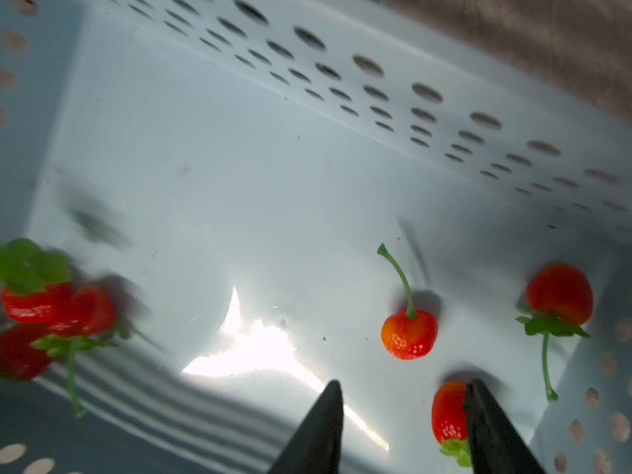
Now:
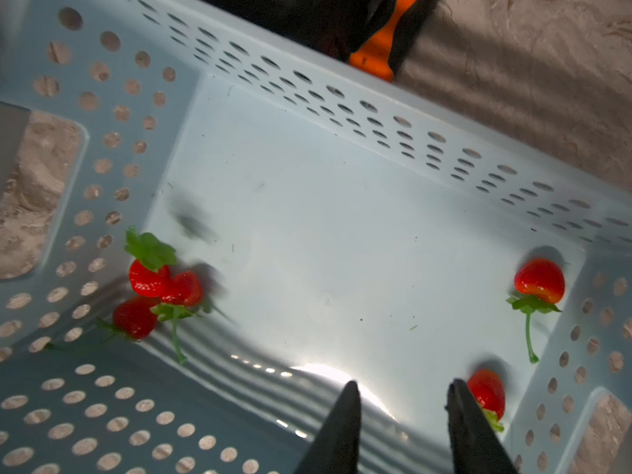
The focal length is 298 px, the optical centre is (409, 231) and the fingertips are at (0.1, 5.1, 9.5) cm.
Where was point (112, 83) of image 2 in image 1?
out of view
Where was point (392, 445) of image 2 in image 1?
out of view
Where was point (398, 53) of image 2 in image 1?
out of view
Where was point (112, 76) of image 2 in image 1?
out of view
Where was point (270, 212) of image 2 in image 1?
[201, 205]
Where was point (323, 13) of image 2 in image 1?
out of view
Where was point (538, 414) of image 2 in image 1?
[556, 463]
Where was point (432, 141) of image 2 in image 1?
[421, 103]
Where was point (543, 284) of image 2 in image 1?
[565, 300]
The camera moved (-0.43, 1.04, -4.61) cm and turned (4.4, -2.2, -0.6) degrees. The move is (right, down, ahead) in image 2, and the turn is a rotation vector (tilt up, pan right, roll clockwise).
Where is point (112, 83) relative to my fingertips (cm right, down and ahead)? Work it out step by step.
Match in image 1: out of view, so can't triangulate
Depth by eye ~ 15.8 cm
Right of the camera ~ -15.8 cm
Down from the camera ~ -7.4 cm
Offset = (right, down, depth) - fingertips = (-15.8, -7.4, 15.8) - (0.1, 5.1, 9.5) = (-15.9, -12.5, 6.3) cm
Between the fingers? no
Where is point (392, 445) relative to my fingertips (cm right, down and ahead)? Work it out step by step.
Match in image 1: out of view, so can't triangulate
Depth by eye ~ 18.9 cm
Right of the camera ~ -1.1 cm
Down from the camera ~ 12.7 cm
Offset = (right, down, depth) - fingertips = (-1.1, 12.7, 18.9) - (0.1, 5.1, 9.5) = (-1.2, 7.6, 9.4) cm
Between the fingers? no
